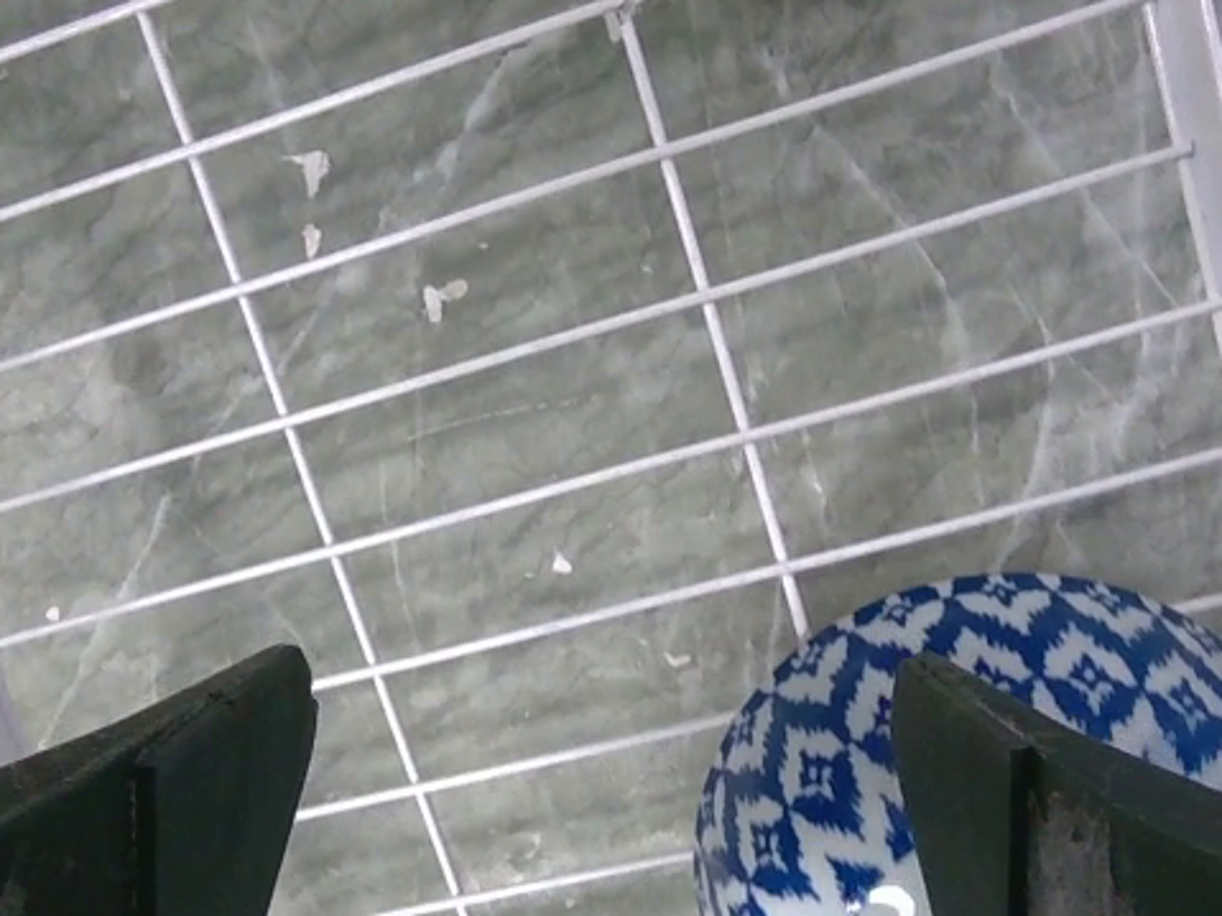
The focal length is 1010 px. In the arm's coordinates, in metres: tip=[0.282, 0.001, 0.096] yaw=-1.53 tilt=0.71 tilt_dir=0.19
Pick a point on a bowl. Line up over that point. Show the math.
Bowl: at (815, 914)
Spot straight below the gripper: (674, 553)
Error right in the image ≈ 0.030 m
Error up in the image ≈ -0.042 m
Image right, in the arm's axes = (cos(yaw), sin(yaw)) = (cos(-1.53), sin(-1.53)) = (0.041, -0.999)
Image up, in the arm's axes = (-sin(yaw), cos(yaw)) = (0.999, 0.041)
Move = error right * image right + error up * image up = 0.030 * (0.041, -0.999) + (-0.042) * (0.999, 0.041) = (-0.041, -0.032) m
Goal = tip + move = (0.282, 0.001) + (-0.041, -0.032) = (0.241, -0.031) m
Length of the move = sqrt((-0.041)^2 + (-0.032)^2) = 0.052 m
Lined up already (within 0.02 m)? 0.052 >= 0.02, so no
